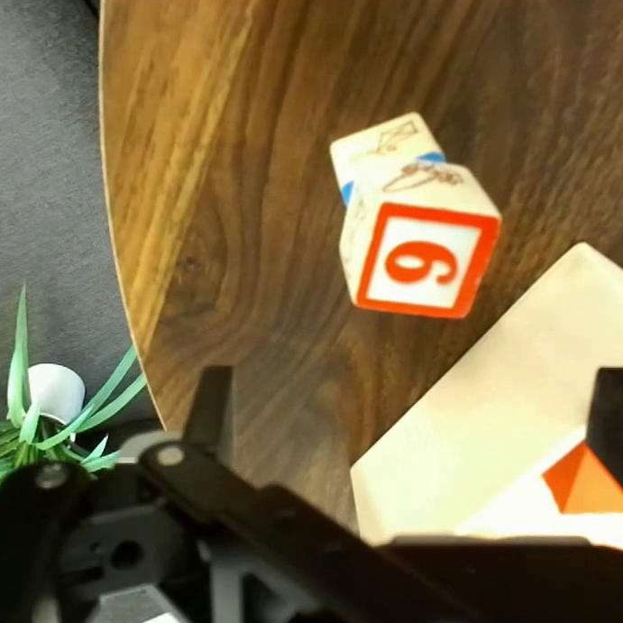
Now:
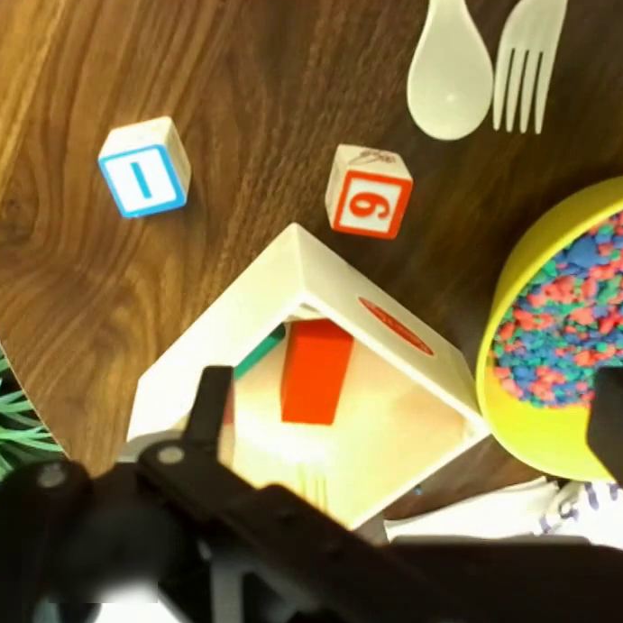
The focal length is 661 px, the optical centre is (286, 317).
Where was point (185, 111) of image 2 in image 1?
[439, 102]
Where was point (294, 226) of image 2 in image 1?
[583, 248]
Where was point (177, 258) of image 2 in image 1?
hidden
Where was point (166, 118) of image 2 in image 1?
[412, 115]
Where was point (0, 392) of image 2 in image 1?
[106, 450]
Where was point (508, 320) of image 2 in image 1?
out of view
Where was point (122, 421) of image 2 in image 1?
hidden
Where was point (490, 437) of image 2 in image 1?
out of view
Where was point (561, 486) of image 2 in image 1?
out of view
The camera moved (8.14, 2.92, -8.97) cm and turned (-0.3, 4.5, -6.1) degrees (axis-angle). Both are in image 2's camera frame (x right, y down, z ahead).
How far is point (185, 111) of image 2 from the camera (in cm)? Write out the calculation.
Same point in image 1: (439, 102)
Lens distortion: small
Without the rotation = (439, 102) rotated by (0.3, -4.5, 6.1) degrees = (407, 116)
Shift in x = 407 − 185 = 222 px
Pixels from centre = 407 − 286 = 121 px
Depth = (focal length × move right − pixels from centre × move ahead) ÷ shift = (661 × 8.14 − 121 × (-8.97)) ÷ 222 = (5380.54 − (-1085.37)) ÷ 222 = 6465.91 ÷ 222 = 29.1 cm
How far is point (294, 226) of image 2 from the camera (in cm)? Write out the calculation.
Same point in image 1: (583, 248)
Lens distortion: small
Without the rotation = (583, 248) rotated by (0.3, -4.5, 6.1) degrees = (528, 275)
Shift in x = 528 − 294 = 234 px
Pixels from centre = 528 − 286 = 242 px
Depth = (focal length × move right − pixels from centre × move ahead) ÷ shift = (661 × 8.14 − 242 × (-8.97)) ÷ 234 = (5380.54 − (-2170.74)) ÷ 234 = 7551.28 ÷ 234 = 32.3 cm
